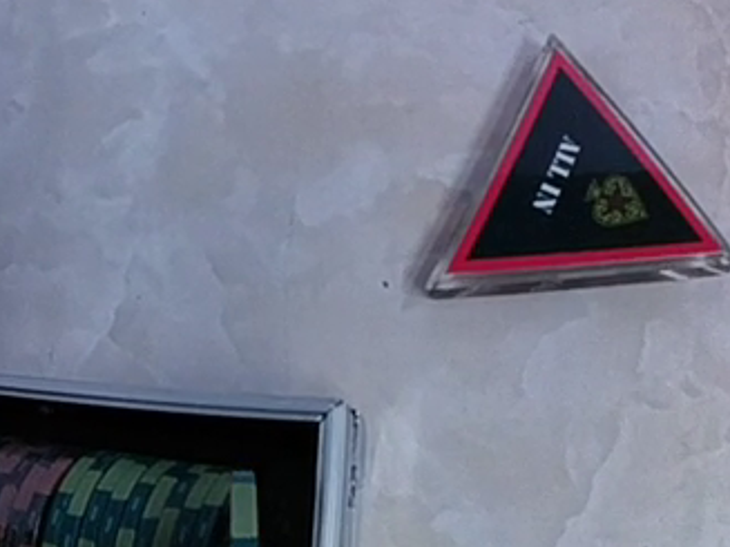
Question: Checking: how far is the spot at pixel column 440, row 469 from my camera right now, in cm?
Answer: 16.5 centimetres

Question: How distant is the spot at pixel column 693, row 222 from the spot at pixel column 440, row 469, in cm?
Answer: 7.6 centimetres

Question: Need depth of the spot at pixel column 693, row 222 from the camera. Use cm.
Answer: 16.2 centimetres

